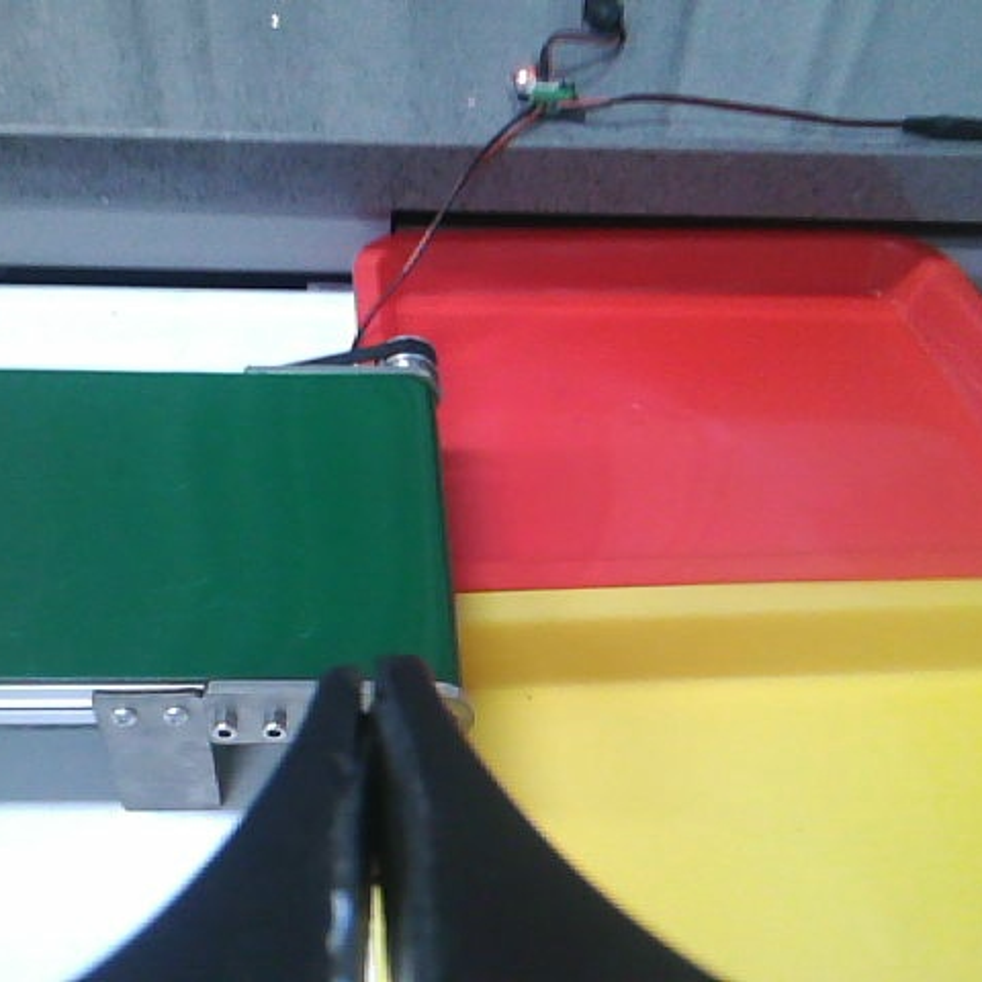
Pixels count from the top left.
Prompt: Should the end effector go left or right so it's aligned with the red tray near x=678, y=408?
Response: It's right for the red tray near x=678, y=408.

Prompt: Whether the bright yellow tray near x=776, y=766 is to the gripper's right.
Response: yes

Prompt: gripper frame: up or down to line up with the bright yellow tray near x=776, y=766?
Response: Move the gripper down.

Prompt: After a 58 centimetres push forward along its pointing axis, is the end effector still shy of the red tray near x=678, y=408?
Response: no

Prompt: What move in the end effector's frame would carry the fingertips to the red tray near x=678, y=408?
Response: You'd move 153 millimetres to the right, 80 millimetres down and 392 millimetres forward.

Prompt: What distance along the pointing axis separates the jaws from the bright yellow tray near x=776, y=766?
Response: Approximately 205 millimetres.

